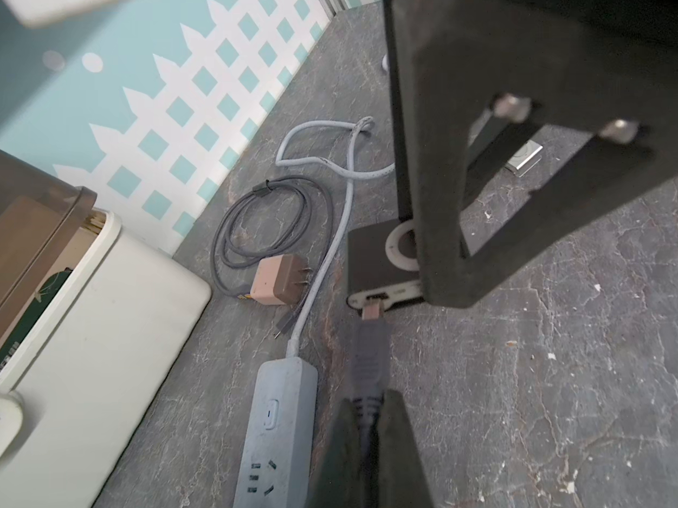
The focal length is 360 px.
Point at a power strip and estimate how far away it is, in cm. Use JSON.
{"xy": [279, 435], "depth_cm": 25.8}
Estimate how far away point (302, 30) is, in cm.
68.6
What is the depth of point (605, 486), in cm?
19.0
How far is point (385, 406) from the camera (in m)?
0.086
